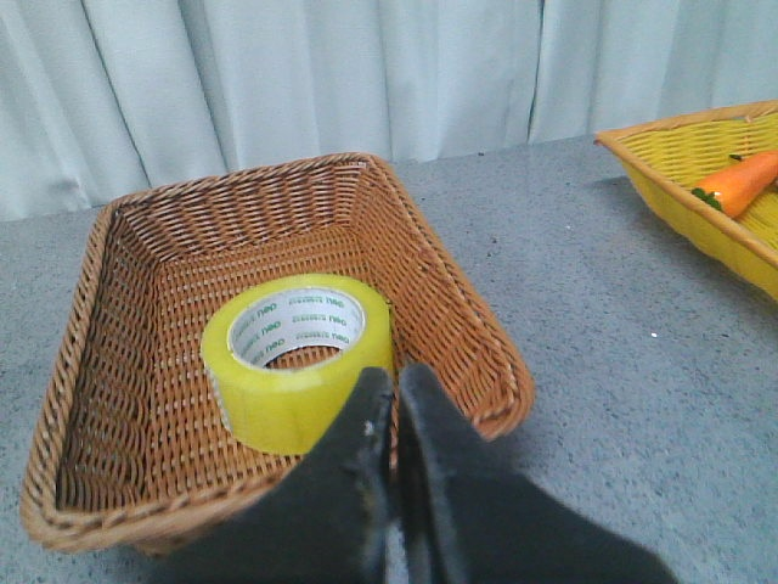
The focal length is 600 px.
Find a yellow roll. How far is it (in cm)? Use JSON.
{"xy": [276, 410], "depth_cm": 30.9}
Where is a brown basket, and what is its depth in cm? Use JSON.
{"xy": [136, 465], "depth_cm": 33.7}
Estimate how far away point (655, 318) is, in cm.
43.4
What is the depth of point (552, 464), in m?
0.339
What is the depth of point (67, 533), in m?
0.246
